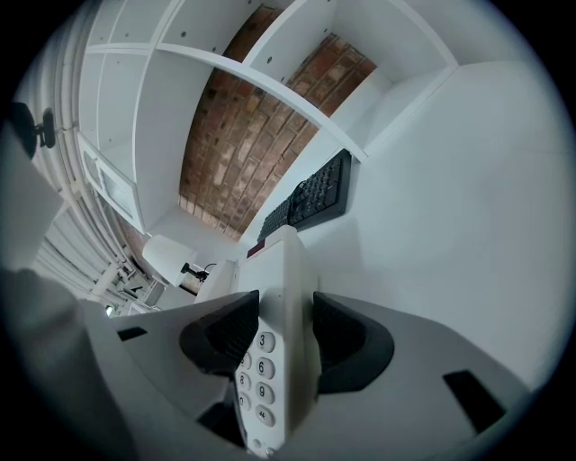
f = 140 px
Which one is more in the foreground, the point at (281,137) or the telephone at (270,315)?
the telephone at (270,315)
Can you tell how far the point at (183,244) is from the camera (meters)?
approx. 0.578 metres
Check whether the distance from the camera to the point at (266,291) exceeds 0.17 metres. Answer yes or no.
no
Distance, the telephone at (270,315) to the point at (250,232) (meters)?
approx. 0.633 metres
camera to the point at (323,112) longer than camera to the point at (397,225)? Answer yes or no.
yes
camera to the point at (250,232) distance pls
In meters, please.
approx. 0.701 metres
